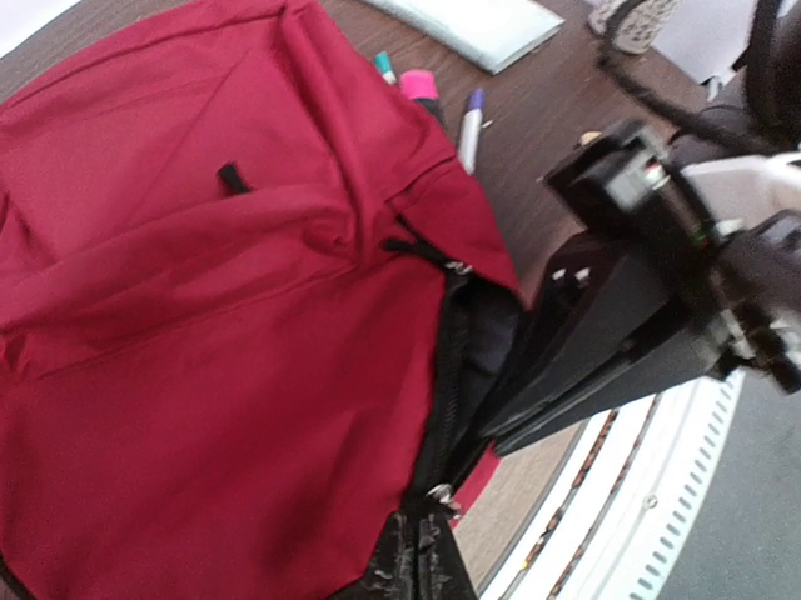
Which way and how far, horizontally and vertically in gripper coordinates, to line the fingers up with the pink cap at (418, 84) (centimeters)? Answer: right: 0.2 centimeters; up: 12.8 centimeters
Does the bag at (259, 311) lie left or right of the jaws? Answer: left
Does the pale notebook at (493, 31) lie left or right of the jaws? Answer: right
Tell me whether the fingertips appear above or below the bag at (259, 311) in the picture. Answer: below
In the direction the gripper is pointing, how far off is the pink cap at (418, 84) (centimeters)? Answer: 28.7 centimeters
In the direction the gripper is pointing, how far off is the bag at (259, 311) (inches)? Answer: 5.3 inches
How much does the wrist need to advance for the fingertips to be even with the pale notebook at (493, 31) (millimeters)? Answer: 363 millimeters
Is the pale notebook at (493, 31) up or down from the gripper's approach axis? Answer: up
